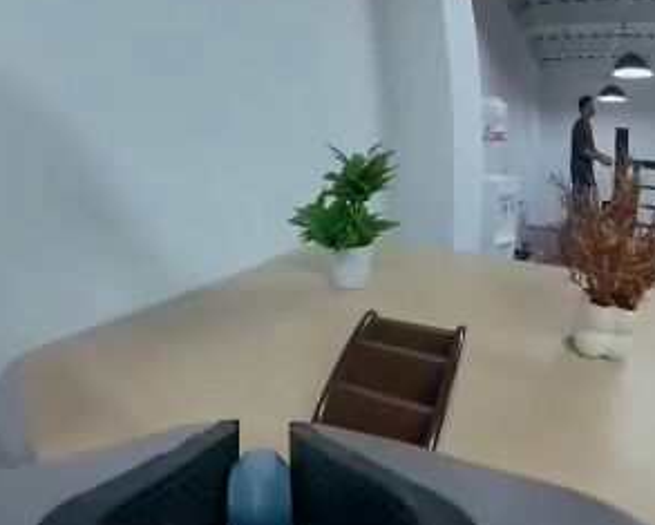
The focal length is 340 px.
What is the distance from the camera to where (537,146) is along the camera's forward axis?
11.769ft

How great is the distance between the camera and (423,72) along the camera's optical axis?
3.846 ft

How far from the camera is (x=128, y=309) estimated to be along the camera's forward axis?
622 millimetres

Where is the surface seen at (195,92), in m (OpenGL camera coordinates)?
(-0.283, 0.378, -0.658)

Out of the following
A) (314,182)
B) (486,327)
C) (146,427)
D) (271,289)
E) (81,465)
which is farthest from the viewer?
(314,182)

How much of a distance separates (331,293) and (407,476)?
60.7 cm

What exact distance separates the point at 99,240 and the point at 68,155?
0.172 metres

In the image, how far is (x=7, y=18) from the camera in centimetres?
34.5

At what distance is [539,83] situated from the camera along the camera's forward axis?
338.9 centimetres

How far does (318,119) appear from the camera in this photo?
95.8 centimetres

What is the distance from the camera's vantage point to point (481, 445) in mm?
311

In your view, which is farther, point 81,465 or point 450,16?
point 450,16

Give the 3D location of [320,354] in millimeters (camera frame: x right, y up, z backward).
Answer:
(-8, -133, -483)

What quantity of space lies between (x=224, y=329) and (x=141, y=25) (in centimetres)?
63.4

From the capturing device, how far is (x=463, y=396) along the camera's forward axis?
0.382m

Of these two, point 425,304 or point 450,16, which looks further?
point 450,16

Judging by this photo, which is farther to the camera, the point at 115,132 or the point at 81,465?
the point at 115,132

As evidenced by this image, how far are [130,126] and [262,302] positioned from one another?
444mm

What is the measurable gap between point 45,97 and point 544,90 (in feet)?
14.914

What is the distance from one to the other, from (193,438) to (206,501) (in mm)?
18

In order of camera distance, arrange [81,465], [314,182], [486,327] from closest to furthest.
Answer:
[81,465]
[486,327]
[314,182]

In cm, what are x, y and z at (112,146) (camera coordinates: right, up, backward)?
(-40.6, 22.6, -54.6)

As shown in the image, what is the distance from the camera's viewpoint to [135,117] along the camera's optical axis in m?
0.569
